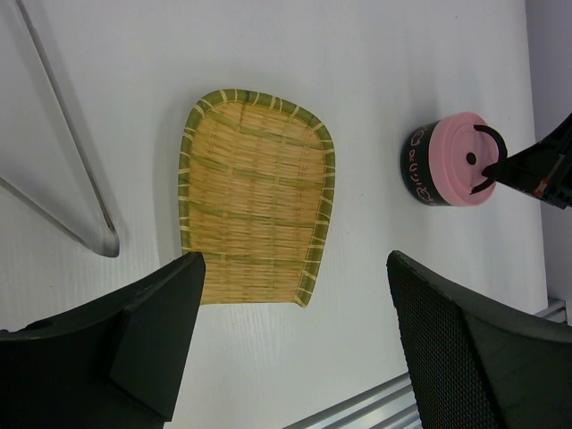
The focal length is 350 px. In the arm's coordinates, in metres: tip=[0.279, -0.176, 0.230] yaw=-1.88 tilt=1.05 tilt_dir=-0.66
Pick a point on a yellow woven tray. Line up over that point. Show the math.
Yellow woven tray: at (256, 161)
Going straight down, the gripper lands at: (180, 250)
Gap right in the image ≈ 0.074 m
Gap up in the image ≈ 0.094 m
Image right, in the arm's axes = (cos(yaw), sin(yaw)) = (cos(-1.88), sin(-1.88)) = (-0.304, -0.953)
Image up, in the arm's axes = (-sin(yaw), cos(yaw)) = (0.953, -0.304)
Move = gap right × image right + gap up × image up = 0.074 × (-0.304, -0.953) + 0.094 × (0.953, -0.304) = (0.067, -0.099) m
Target = tip + move = (0.279, -0.176) + (0.067, -0.099) = (0.346, -0.275) m
Length of the move = √(0.067² + (-0.099)²) = 0.120 m
Lined up before the move (within 0.02 m)? 0.120 ≥ 0.02, so no
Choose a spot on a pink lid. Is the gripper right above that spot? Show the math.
Pink lid: at (456, 169)
Going straight down, the gripper lands at: (180, 250)
Gap right in the image ≈ 0.316 m
Gap up in the image ≈ 0.099 m
Image right, in the arm's axes = (cos(yaw), sin(yaw)) = (cos(-1.88), sin(-1.88)) = (-0.304, -0.953)
Image up, in the arm's axes = (-sin(yaw), cos(yaw)) = (0.953, -0.304)
Move = gap right × image right + gap up × image up = 0.316 × (-0.304, -0.953) + 0.099 × (0.953, -0.304) = (-0.002, -0.331) m
Target = tip + move = (0.279, -0.176) + (-0.002, -0.331) = (0.277, -0.507) m
Length of the move = √((-0.002)² + (-0.331)²) = 0.331 m
Lined up (within 0.02 m)? 0.331 ≥ 0.02, so no
